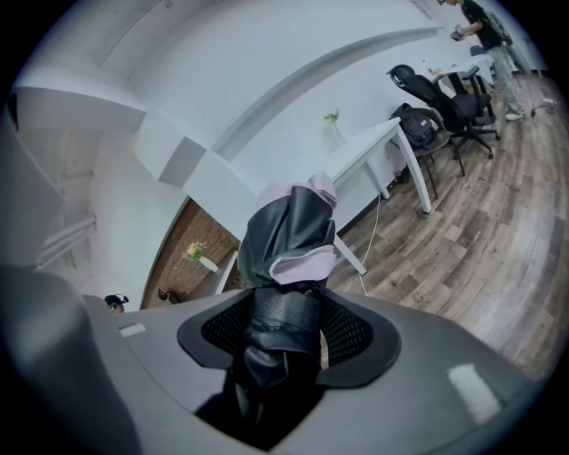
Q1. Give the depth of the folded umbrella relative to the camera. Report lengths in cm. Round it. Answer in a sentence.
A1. Relative to the camera, the folded umbrella sits at a depth of 9 cm.

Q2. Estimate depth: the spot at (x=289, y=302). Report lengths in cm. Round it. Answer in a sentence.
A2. The spot at (x=289, y=302) appears at a camera distance of 7 cm.

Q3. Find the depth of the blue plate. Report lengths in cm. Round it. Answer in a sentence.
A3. I can't spot any blue plate.

